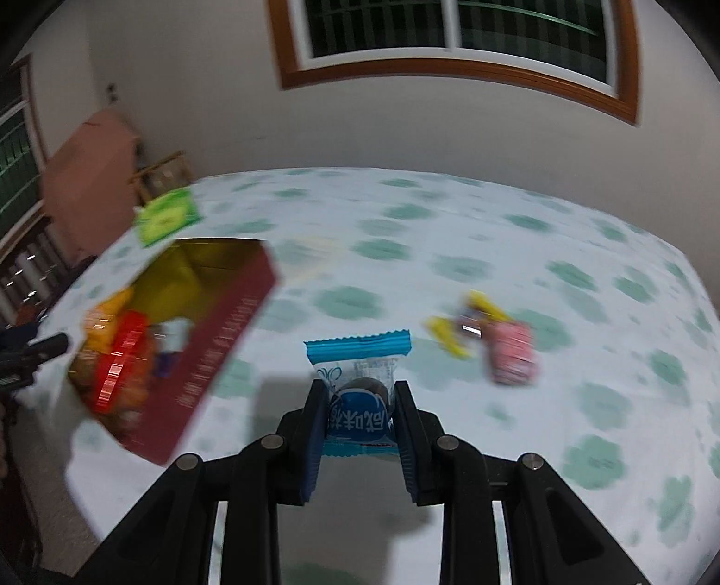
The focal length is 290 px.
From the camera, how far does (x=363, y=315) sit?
0.26 m

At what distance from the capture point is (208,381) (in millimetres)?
210

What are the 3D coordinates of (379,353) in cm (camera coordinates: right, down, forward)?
(0.8, 2.4, 11.3)

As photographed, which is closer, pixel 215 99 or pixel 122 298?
pixel 122 298

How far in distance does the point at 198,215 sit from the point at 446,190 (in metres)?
0.46

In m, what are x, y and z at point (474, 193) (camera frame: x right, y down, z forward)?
(0.193, -0.169, 0.435)

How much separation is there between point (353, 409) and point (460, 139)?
1159 millimetres

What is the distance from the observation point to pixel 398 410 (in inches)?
3.75

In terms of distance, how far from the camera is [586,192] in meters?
0.84

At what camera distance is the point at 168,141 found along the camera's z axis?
148.2 cm

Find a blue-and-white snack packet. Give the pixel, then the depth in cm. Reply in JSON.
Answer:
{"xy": [360, 377], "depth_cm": 11.0}

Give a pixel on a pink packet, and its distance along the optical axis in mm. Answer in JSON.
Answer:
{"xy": [512, 354], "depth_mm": 183}

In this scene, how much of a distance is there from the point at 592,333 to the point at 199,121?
1969 mm

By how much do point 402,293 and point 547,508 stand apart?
0.24 metres

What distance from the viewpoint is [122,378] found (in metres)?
0.18

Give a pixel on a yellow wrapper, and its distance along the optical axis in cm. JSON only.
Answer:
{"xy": [447, 335], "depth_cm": 22.3}

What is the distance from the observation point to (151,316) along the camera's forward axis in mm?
294

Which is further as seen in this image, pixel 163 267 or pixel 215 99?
pixel 215 99

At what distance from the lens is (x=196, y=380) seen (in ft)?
0.65
